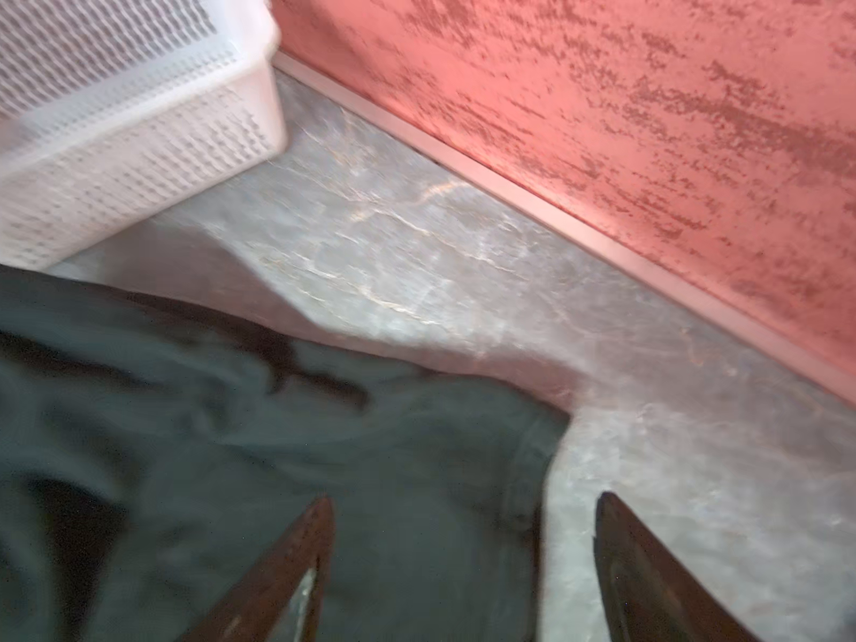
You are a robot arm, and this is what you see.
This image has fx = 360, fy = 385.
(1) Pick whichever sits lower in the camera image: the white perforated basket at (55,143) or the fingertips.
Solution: The fingertips.
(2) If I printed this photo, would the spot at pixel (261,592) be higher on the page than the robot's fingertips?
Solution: No.
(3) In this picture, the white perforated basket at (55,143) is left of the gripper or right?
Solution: Left.
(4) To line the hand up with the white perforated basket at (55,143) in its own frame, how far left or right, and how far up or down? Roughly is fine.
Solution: 27 centimetres left and 7 centimetres up.
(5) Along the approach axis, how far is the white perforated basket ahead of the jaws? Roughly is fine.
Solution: 20 centimetres.
